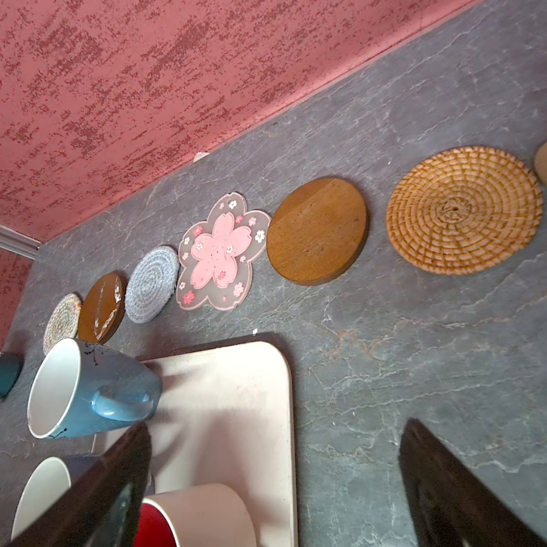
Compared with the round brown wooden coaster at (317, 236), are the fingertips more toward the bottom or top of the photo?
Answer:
The fingertips are closer to the bottom edge than the round brown wooden coaster at (317, 236).
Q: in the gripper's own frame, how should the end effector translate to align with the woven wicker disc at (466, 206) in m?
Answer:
Before approaching the woven wicker disc at (466, 206), the arm must first move 0.154 m right and 0.020 m up.
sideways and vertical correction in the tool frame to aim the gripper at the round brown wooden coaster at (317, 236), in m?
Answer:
To center the round brown wooden coaster at (317, 236) on the tool axis, the gripper moves 0.044 m right and 0.022 m down.
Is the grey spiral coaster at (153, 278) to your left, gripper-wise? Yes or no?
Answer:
yes
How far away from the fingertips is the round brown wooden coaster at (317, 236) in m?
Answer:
Straight-line range from the fingertips to the round brown wooden coaster at (317, 236): 0.228 m.
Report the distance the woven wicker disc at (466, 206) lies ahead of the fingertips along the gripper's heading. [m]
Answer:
Along where the gripper points, the separation between its tips and the woven wicker disc at (466, 206) is 0.179 m.
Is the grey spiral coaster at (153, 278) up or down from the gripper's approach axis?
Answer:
To aim directly at the grey spiral coaster at (153, 278), the end effector must shift, in its own frame, down.
